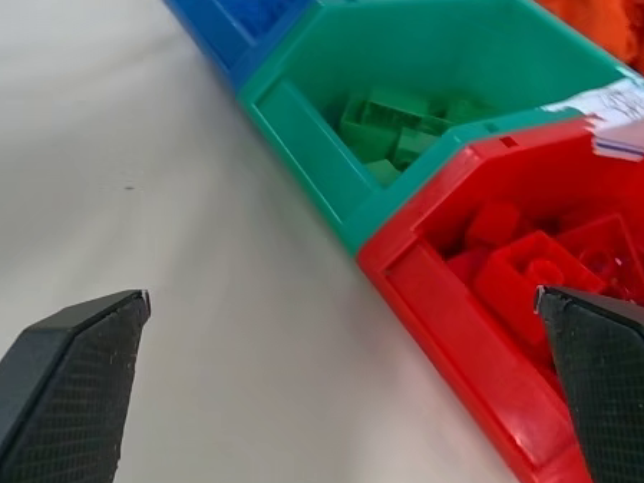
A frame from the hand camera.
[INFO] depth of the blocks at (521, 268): 20.3 cm.
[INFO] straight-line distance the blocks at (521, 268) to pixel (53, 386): 17.2 cm.
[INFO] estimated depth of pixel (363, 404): 22.6 cm.
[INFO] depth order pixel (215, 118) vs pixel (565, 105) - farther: Pixel (215, 118).
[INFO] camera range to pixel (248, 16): 37.8 cm.
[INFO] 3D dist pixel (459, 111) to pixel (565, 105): 8.4 cm.
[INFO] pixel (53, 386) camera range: 6.5 cm.
